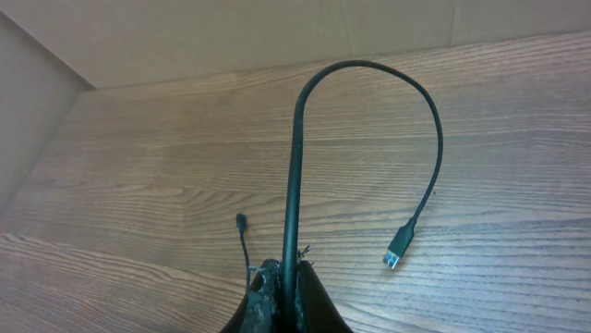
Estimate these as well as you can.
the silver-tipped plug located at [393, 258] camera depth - 32 centimetres
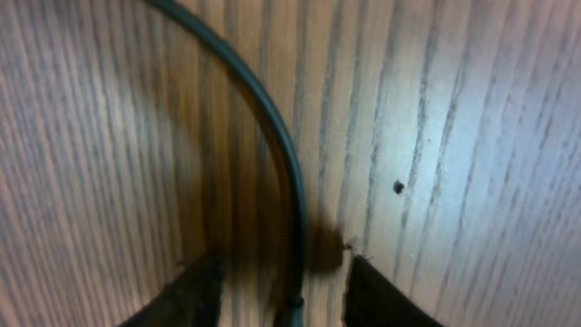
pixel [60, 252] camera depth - 9 centimetres
